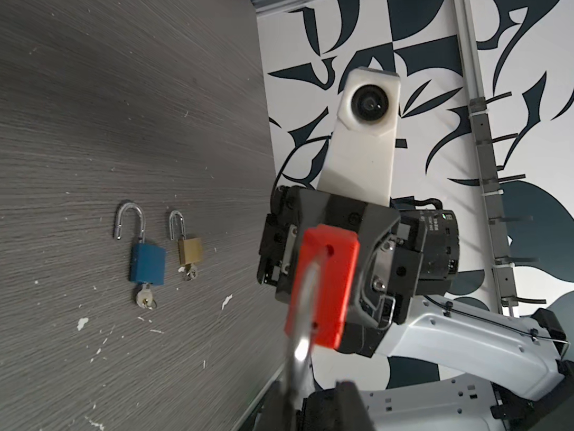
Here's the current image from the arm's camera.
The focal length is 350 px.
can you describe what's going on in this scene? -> a robot arm with a camera mounted on it is positioned beside a dark, wood-grained surface with two open padlocks on it, each with a key in it. behind the arm there's a white backdrop with dark swirling shapes and a metal rail with hooks or pegs.
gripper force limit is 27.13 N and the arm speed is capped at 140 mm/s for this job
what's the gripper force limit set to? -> the gripper force limit is 27.13 N.
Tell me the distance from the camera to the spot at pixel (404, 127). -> The depth is 0.767m.
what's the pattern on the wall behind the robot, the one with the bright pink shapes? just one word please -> swirls, though they're dark rather than pink
